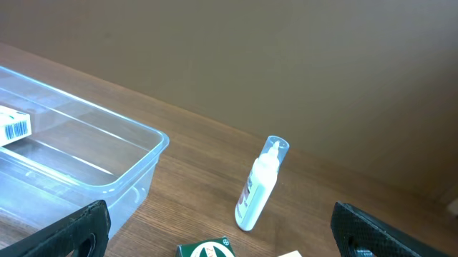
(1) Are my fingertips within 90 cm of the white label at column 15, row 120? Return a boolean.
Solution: True
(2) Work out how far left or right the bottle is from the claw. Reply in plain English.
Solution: To line the gripper up with the bottle, it needs to move 4.1 cm right.
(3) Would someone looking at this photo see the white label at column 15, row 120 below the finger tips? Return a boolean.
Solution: False.
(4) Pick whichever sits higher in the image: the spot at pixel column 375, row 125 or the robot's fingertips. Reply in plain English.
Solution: The spot at pixel column 375, row 125 is higher in the image.
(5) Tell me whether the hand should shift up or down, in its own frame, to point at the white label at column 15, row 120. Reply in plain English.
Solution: To aim directly at the white label at column 15, row 120, the end effector must shift, in its own frame, down.
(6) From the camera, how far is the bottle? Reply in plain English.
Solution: The bottle has a depth from the camera of 29.8 cm.
